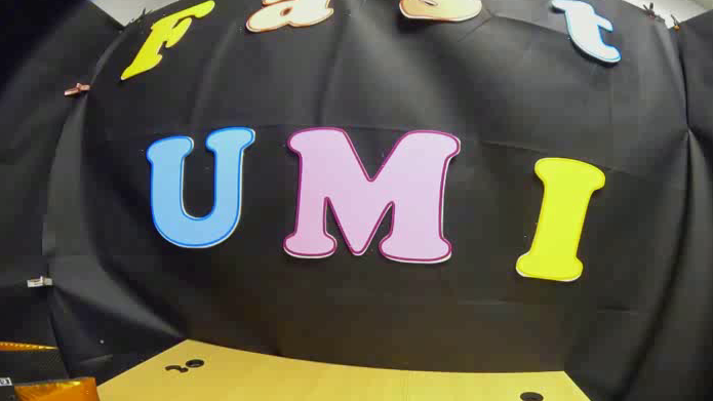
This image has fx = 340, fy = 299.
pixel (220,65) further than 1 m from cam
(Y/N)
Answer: N.
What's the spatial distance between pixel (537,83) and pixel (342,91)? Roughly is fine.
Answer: 0.43 m.
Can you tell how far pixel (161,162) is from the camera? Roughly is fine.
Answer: 0.73 m.
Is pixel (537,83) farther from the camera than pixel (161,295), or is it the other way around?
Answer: Pixel (161,295).
